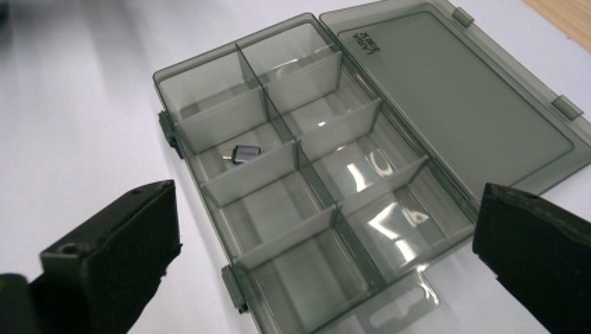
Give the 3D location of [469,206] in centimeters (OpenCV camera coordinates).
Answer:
(9.7, 2.2, 16.8)

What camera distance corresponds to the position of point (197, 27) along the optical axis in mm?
295

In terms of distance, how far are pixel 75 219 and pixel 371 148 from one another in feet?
0.721

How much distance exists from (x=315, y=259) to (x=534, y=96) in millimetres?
217

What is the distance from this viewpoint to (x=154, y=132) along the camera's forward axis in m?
0.244

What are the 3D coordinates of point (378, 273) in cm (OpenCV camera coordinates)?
(4.2, 5.4, 15.4)

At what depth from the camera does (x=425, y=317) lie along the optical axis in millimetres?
180

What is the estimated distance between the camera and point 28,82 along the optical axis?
0.888 feet

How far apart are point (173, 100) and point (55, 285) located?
0.205 metres

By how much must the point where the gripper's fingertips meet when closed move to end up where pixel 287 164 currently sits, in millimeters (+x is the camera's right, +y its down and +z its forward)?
(-14, -8, 95)

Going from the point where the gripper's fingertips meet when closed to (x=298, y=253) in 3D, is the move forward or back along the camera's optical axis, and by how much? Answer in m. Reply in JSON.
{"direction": "forward", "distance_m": 0.084}

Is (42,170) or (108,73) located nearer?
(42,170)

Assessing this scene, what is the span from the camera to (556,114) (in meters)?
0.233

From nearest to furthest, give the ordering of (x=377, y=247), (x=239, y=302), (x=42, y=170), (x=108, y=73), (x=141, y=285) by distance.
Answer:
(x=141, y=285) → (x=239, y=302) → (x=377, y=247) → (x=42, y=170) → (x=108, y=73)

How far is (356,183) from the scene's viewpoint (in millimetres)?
217

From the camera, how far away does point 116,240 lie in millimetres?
62

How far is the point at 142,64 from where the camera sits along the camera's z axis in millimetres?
276

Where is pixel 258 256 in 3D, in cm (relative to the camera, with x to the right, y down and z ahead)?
(-2.1, 5.2, 17.4)

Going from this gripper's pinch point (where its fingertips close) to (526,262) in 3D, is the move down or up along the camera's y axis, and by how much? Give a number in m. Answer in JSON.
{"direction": "down", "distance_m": 0.016}

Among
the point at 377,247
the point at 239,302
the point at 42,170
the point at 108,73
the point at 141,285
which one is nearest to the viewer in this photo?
the point at 141,285

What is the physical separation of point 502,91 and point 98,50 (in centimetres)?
36.2

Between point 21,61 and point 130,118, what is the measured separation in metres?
0.137

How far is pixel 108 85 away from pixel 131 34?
6.5cm

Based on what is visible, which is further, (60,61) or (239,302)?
(60,61)

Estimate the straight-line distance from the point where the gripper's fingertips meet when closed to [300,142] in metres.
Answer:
0.079

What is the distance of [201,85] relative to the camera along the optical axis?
0.240 meters

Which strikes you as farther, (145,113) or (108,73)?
(108,73)
